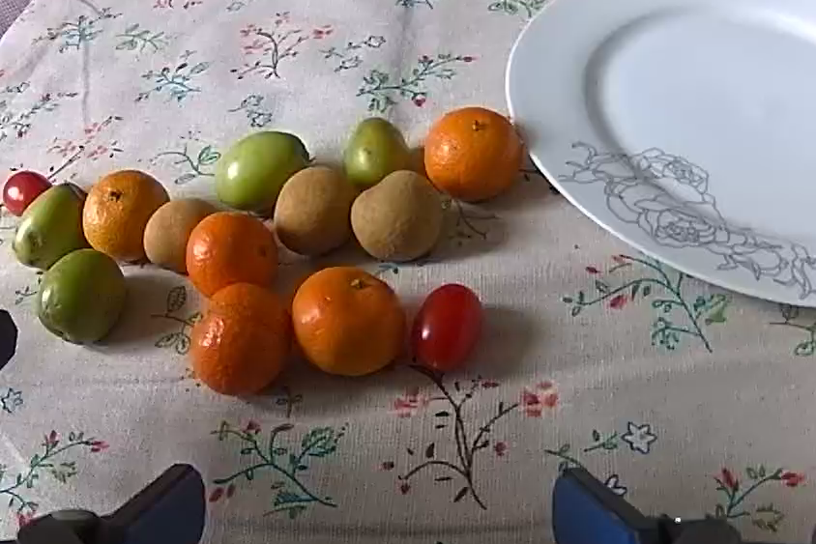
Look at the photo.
[request] Consider the white plate at (738,120). Is the orange at (346,316) to its right or its left in the image?
[reply] left
[request] right or left: where does the white plate at (738,120) have to go to get to the fruit at (239,346)?
[reply] left
[request] Does the orange at (346,316) measure wider than 2.1 cm?
[reply] yes
[request] Vertical direction only, in the image: which way is the white plate at (738,120) from the fruit at (239,346), up or down?
[reply] up
[request] Quick check: is the fruit at (239,346) more than 1 cm wide?
[reply] yes
